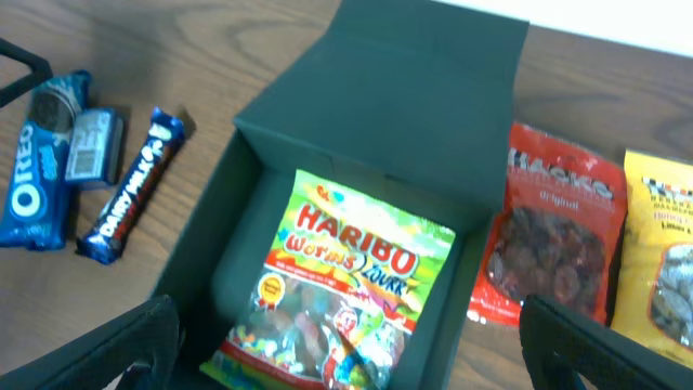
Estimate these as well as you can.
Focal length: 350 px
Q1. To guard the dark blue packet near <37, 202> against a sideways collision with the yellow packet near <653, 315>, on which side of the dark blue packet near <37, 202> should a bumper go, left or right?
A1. right

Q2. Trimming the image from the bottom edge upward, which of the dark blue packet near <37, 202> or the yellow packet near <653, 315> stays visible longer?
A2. the dark blue packet

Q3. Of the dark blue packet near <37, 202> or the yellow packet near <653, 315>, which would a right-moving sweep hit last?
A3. the yellow packet

